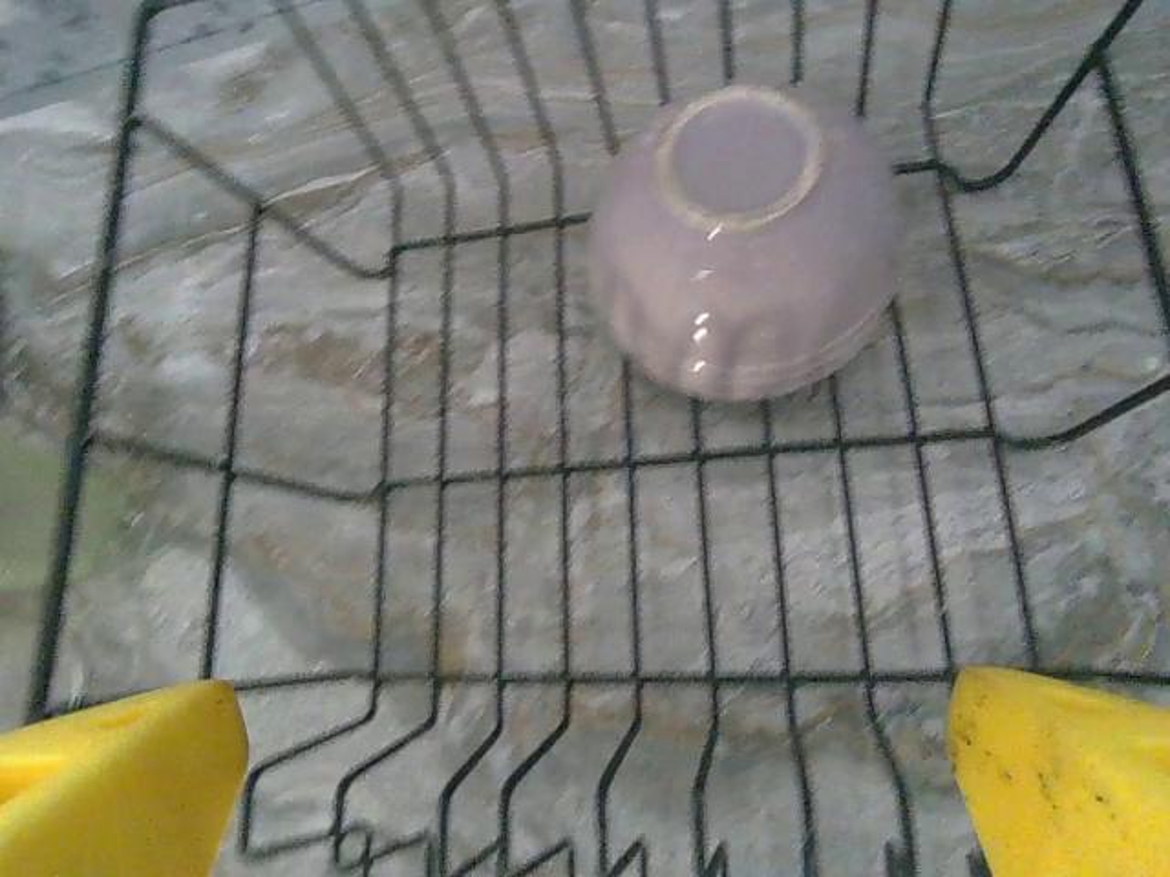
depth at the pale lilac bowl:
21.8 cm
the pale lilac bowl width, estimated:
10.0 cm
